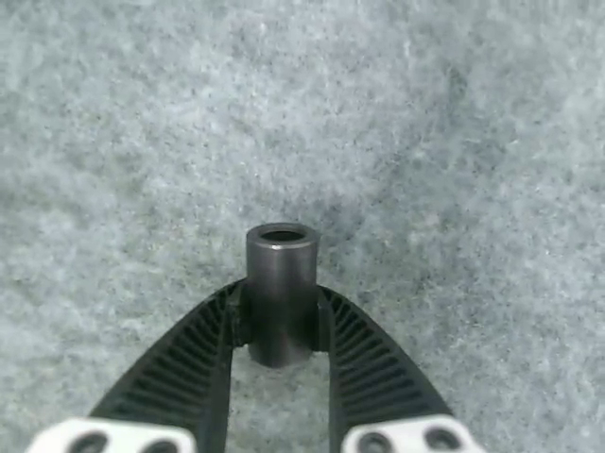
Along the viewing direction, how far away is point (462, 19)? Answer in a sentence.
Point (462, 19) is at a depth of 15.1 cm.

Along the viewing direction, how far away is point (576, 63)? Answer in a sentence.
Point (576, 63) is at a depth of 15.9 cm.

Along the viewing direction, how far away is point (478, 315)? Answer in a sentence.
Point (478, 315) is at a depth of 14.8 cm.

